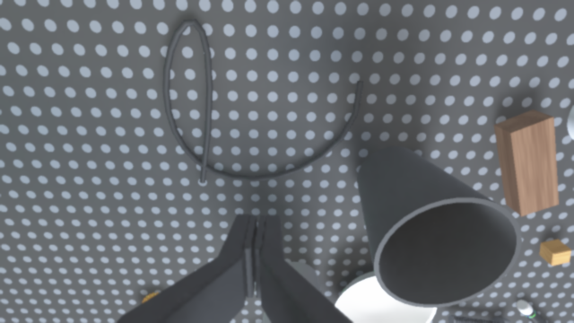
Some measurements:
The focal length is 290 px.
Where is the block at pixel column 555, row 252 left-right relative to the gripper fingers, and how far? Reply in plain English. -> About 28.0 cm right, I think.
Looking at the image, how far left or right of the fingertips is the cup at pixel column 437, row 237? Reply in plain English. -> From here, 12.9 cm right.
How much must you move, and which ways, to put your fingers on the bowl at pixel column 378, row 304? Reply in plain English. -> Move 11.4 cm right, 23.8 cm down and 16.0 cm forward.
